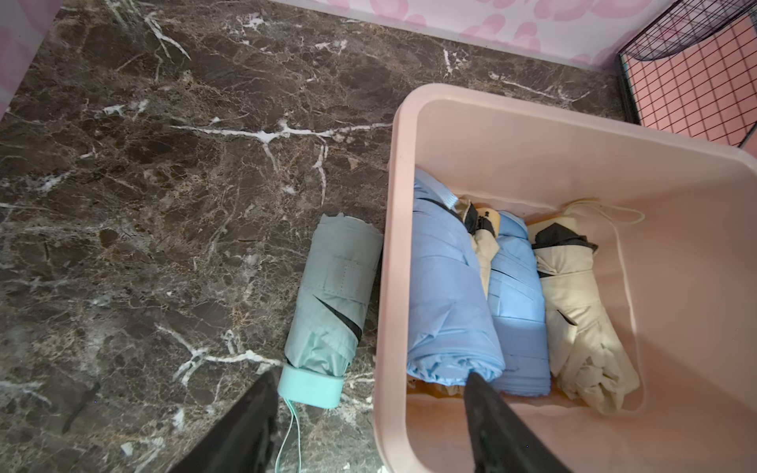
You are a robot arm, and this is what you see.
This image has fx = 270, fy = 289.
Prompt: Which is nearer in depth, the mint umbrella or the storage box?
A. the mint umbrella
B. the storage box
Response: B

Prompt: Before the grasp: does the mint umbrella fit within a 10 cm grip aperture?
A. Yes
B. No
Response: A

